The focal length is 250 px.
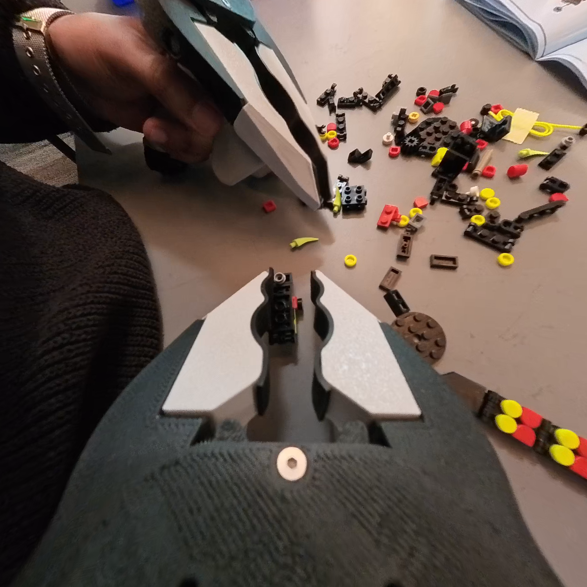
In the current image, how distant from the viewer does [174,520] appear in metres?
0.043

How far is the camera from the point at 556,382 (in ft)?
0.435

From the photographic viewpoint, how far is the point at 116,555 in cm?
3.9

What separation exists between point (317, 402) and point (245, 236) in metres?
0.127

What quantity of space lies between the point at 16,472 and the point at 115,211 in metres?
0.164

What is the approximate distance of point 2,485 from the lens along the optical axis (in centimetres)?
9.7

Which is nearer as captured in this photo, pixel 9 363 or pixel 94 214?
pixel 9 363

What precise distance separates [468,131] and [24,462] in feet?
1.067

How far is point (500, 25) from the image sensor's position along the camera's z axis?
22.4 centimetres

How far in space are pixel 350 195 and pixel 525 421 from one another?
0.164m

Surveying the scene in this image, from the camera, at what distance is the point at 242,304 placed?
0.335 feet

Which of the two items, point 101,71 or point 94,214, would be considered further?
point 94,214

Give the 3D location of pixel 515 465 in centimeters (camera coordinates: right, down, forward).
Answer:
(11.1, 8.6, 12.3)

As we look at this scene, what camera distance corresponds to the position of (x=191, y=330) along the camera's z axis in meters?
0.089

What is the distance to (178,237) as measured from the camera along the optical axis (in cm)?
19.7

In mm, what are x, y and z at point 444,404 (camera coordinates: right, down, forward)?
(40, 29, 65)

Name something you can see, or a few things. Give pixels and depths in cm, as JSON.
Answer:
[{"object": "small black sub-assembly", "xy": [282, 309], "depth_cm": 15.0}]

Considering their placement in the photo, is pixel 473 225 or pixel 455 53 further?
pixel 455 53
